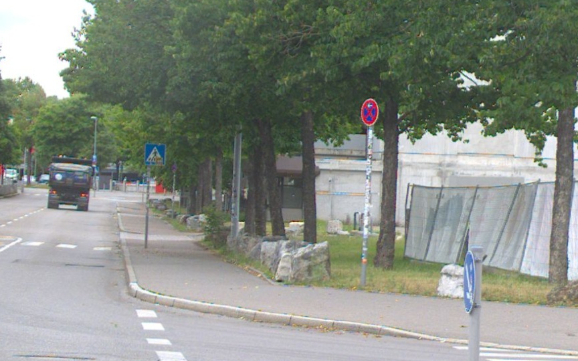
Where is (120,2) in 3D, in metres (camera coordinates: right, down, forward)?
(-3.93, -4.13, 53.73)

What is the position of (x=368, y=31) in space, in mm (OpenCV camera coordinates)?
(1282, -2404, 37146)

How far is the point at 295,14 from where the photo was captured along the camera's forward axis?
43.5m

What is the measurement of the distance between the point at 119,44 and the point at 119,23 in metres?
1.04

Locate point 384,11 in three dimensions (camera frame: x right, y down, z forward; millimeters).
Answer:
(1544, -2702, 36999)

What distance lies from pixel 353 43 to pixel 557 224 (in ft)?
17.0

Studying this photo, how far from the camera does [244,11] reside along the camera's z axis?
147ft

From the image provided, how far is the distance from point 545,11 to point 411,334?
1091 cm

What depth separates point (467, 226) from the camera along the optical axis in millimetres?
52775

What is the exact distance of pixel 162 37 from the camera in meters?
52.2

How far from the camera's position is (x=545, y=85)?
38.3m

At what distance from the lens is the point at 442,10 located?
37256 mm

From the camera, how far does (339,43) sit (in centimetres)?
4332

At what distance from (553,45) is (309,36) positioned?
453 inches

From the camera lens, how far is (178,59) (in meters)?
53.8

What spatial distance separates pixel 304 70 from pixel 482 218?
542 centimetres

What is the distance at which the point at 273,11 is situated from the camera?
4437 centimetres
